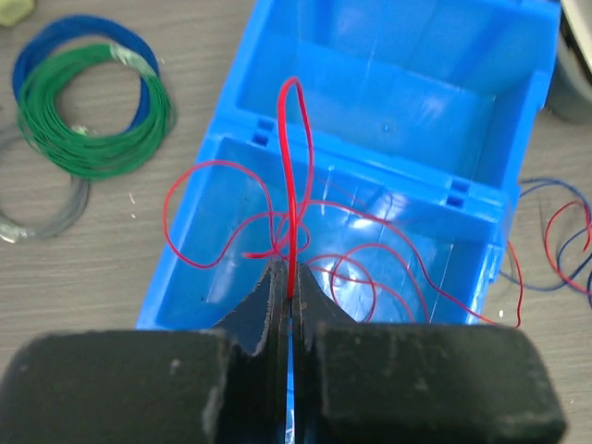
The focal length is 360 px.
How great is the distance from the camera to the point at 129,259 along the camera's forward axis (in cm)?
34.5

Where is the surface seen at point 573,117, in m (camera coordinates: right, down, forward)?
(0.255, -0.098, 0.330)

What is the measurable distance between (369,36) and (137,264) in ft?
0.987

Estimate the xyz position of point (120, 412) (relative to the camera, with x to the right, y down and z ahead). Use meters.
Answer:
(-0.014, 0.015, 0.030)

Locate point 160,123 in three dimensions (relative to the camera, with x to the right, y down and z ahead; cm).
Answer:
(-13.1, -9.6, 34.7)

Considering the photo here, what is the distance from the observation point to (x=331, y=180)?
26.3 centimetres

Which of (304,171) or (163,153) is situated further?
(163,153)

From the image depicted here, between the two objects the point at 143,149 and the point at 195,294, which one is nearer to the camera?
the point at 195,294

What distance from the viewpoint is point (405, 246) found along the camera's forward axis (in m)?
0.338

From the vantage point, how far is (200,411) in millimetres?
30

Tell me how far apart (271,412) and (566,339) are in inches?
14.58

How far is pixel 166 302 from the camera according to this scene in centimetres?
23.9

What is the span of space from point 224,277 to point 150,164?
133mm

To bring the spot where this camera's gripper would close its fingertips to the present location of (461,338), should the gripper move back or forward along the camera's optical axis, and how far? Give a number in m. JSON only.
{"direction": "back", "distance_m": 0.116}

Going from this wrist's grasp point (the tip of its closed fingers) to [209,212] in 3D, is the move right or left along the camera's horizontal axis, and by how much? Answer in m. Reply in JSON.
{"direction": "left", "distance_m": 0.061}

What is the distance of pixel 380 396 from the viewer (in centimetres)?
3.0

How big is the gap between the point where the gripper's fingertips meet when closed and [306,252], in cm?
19.2

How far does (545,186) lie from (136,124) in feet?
1.309

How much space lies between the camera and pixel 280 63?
32.5cm

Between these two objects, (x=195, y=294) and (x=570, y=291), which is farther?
(x=570, y=291)

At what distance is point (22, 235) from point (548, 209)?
500mm

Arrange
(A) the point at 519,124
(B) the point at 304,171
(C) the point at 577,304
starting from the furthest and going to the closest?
1. (C) the point at 577,304
2. (A) the point at 519,124
3. (B) the point at 304,171

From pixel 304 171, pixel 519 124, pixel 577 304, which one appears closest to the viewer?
pixel 304 171

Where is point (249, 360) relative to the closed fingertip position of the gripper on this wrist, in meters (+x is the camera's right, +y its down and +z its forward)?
(-0.002, -0.002, -0.105)

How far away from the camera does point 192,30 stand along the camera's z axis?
369mm

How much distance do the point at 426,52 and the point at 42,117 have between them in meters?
0.361

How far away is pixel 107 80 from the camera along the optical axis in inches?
14.32
